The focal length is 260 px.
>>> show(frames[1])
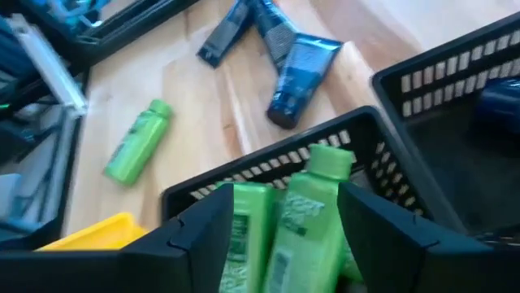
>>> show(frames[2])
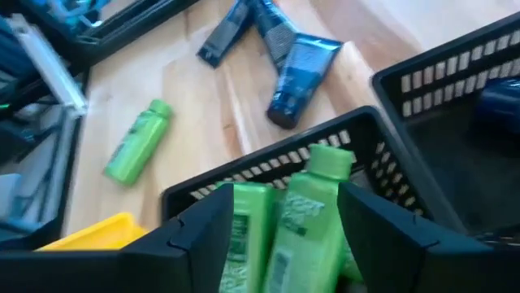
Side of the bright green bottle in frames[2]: left.
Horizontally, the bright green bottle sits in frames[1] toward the left.
